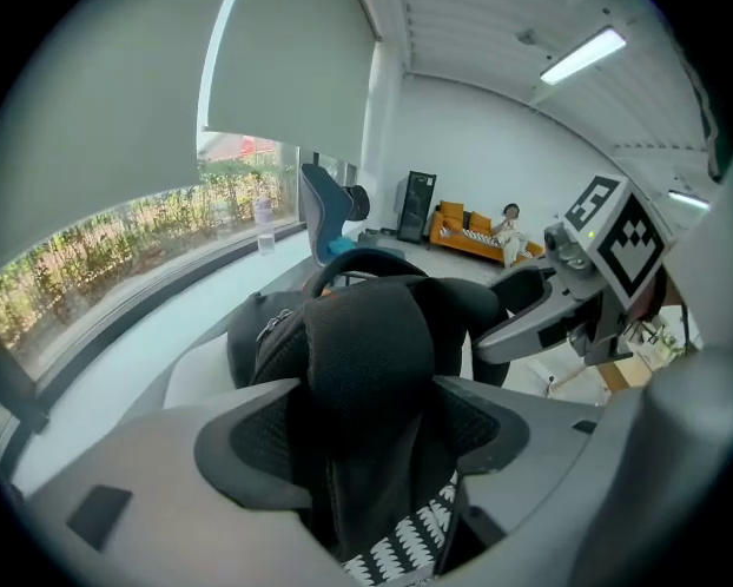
From the lens, the spot at pixel (459, 159) is about 8 ft away.
